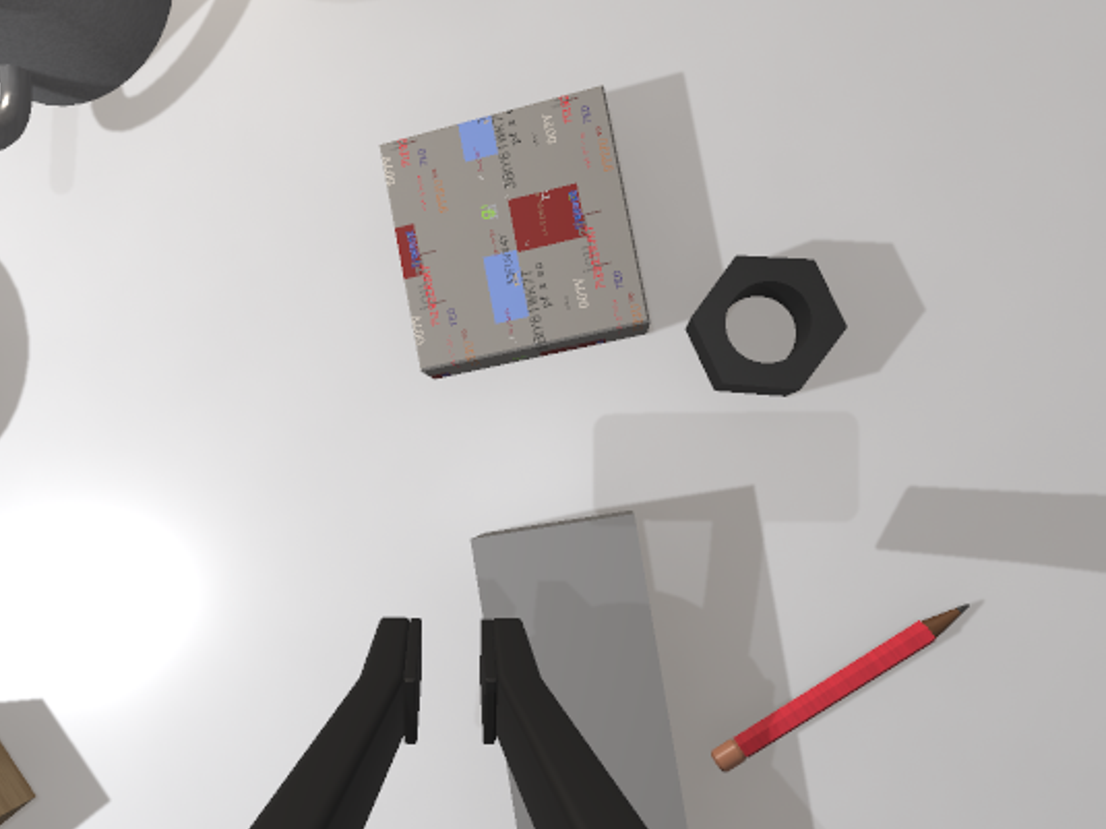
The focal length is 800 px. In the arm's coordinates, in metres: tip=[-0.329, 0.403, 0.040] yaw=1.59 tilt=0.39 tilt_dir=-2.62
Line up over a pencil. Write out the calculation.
Pencil: pixel (834, 689)
Spot straight below the gripper: (493, 602)
Error right in the image ≈ 0.103 m
Error up in the image ≈ -0.026 m
Image right, in the arm's axes = (cos(yaw), sin(yaw)) = (cos(1.59), sin(1.59)) = (-0.019, 1.000)
Image up, in the arm's axes = (-sin(yaw), cos(yaw)) = (-1.000, -0.019)
Move = error right × image right + error up × image up = 0.103 × (-0.019, 1.000) + (-0.026) × (-1.000, -0.019) = (0.024, 0.103) m
Target = tip + move = (-0.329, 0.403) + (0.024, 0.103) = (-0.305, 0.506) m
Distance to move = √(0.024² + 0.103²) = 0.106 m
Lined up already (within 0.02 m)? 0.106 ≥ 0.02, so no
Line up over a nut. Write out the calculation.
Nut: pixel (786, 290)
Spot straight below the gripper: (493, 602)
Error right in the image ≈ 0.087 m
Error up in the image ≈ 0.094 m
Image right, in the arm's axes = (cos(yaw), sin(yaw)) = (cos(1.59), sin(1.59)) = (-0.019, 1.000)
Image up, in the arm's axes = (-sin(yaw), cos(yaw)) = (-1.000, -0.019)
Move = error right × image right + error up × image up = 0.087 × (-0.019, 1.000) + 0.094 × (-1.000, -0.019) = (-0.096, 0.085) m
Target = tip + move = (-0.329, 0.403) + (-0.096, 0.085) = (-0.425, 0.488) m
Distance to move = √((-0.096)² + 0.085²) = 0.128 m
Lined up already (within 0.02 m)? 0.128 ≥ 0.02, so no
